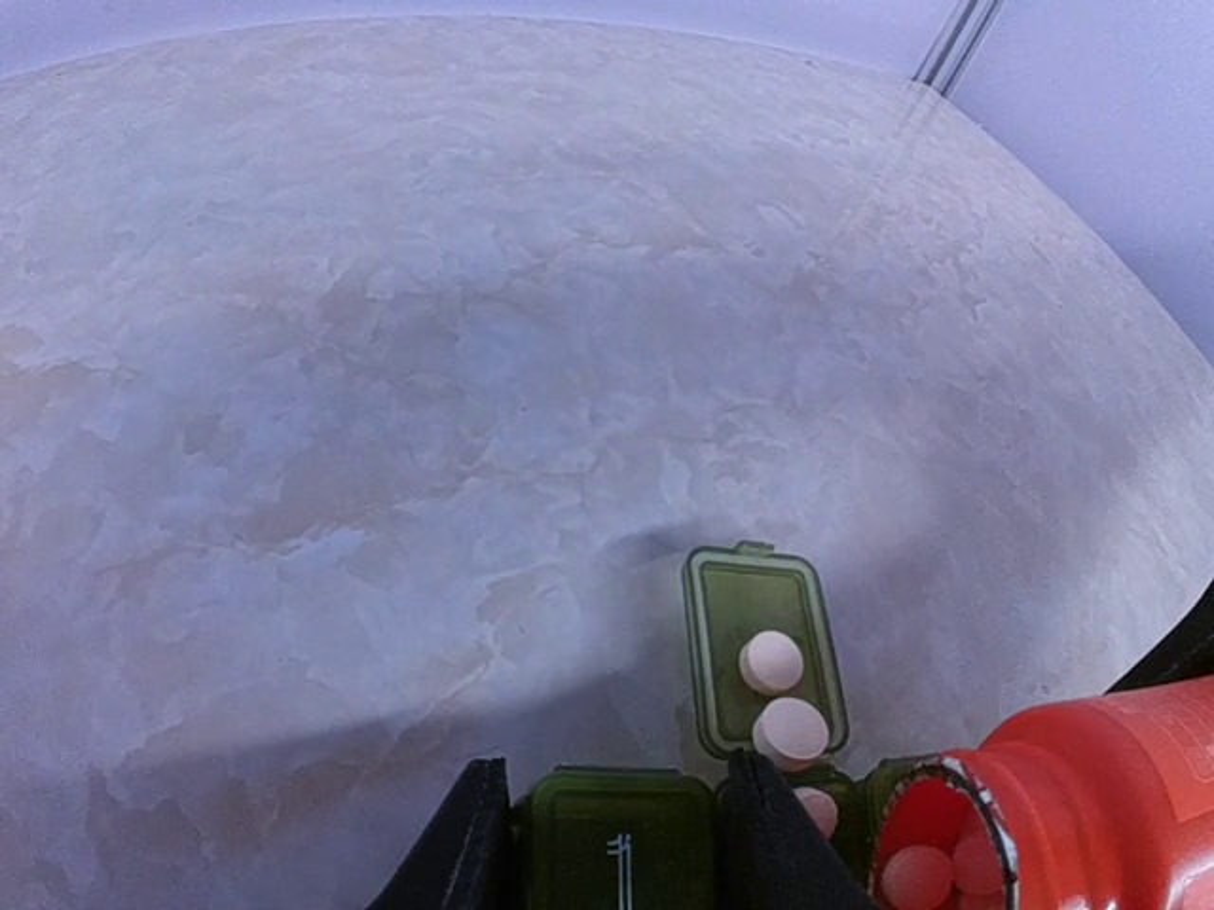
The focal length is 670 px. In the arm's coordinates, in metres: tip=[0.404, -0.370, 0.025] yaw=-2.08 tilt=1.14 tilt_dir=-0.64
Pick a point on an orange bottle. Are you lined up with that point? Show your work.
Orange bottle: at (1089, 791)
Going straight down, the gripper lands at: (617, 787)
Offset right in the picture: about 0.043 m
Offset up in the picture: about -0.015 m
Picture right, in the arm's axes = (cos(yaw), sin(yaw)) = (cos(-2.08), sin(-2.08)) = (-0.487, -0.873)
Picture up, in the arm's axes = (-sin(yaw), cos(yaw)) = (0.873, -0.487)
Move = offset right * picture right + offset up * picture up = 0.043 * (-0.487, -0.873) + (-0.015) * (0.873, -0.487) = (-0.034, -0.030) m
New position = tip + move = (0.404, -0.370) + (-0.034, -0.030) = (0.370, -0.400) m
Distance to move = sqrt((-0.034)^2 + (-0.030)^2) = 0.045 m
Lined up (within 0.02 m)? 0.045 >= 0.02, so no
